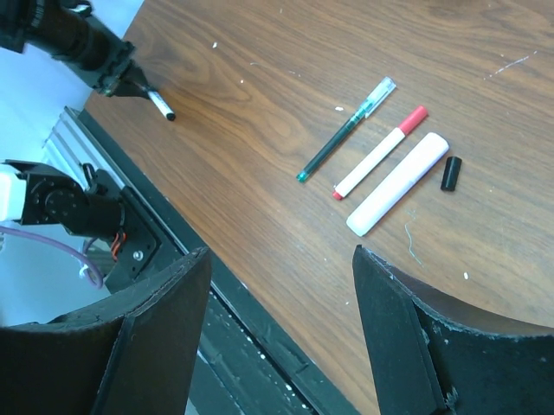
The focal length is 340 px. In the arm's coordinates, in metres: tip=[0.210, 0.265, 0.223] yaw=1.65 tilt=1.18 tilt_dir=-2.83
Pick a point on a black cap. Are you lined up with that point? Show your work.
Black cap: at (453, 162)
Going straight down, the gripper lands at: (385, 277)
Offset right in the picture ≈ 0.070 m
Offset up in the picture ≈ 0.099 m
Picture right, in the arm's axes = (cos(yaw), sin(yaw)) = (cos(1.65), sin(1.65)) = (-0.079, 0.997)
Picture up, in the arm's axes = (-sin(yaw), cos(yaw)) = (-0.997, -0.079)
Move = offset right * picture right + offset up * picture up = 0.070 * (-0.079, 0.997) + 0.099 * (-0.997, -0.079) = (-0.104, 0.062) m
Target = tip + move = (0.210, 0.265) + (-0.104, 0.062) = (0.106, 0.327) m
Length of the move = sqrt((-0.104)^2 + 0.062^2) = 0.121 m
Lined up (within 0.02 m)? 0.121 >= 0.02, so no
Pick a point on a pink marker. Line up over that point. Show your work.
Pink marker: at (418, 114)
Going straight down, the gripper lands at: (385, 277)
Offset right in the picture ≈ 0.045 m
Offset up in the picture ≈ 0.152 m
Picture right, in the arm's axes = (cos(yaw), sin(yaw)) = (cos(1.65), sin(1.65)) = (-0.079, 0.997)
Picture up, in the arm's axes = (-sin(yaw), cos(yaw)) = (-0.997, -0.079)
Move = offset right * picture right + offset up * picture up = 0.045 * (-0.079, 0.997) + 0.152 * (-0.997, -0.079) = (-0.155, 0.033) m
Target = tip + move = (0.210, 0.265) + (-0.155, 0.033) = (0.055, 0.298) m
Length of the move = sqrt((-0.155)^2 + 0.033^2) = 0.158 m
Lined up to begin with (within 0.02 m)? 0.158 >= 0.02, so no
